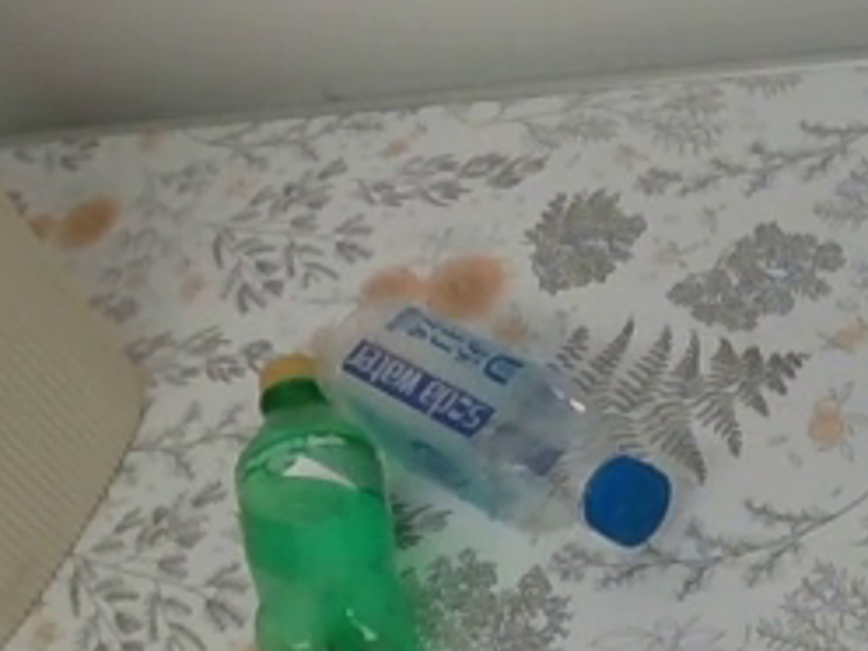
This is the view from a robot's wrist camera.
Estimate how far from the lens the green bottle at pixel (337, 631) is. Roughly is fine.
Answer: Maybe 51 cm.
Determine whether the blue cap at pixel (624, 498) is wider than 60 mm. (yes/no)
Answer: no
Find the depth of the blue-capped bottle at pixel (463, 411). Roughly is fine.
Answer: I'd say 54 cm.
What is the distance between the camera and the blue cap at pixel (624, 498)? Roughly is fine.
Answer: The camera is 51 cm from the blue cap at pixel (624, 498).
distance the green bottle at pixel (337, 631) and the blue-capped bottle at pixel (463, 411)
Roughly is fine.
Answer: About 10 cm, straight-line.
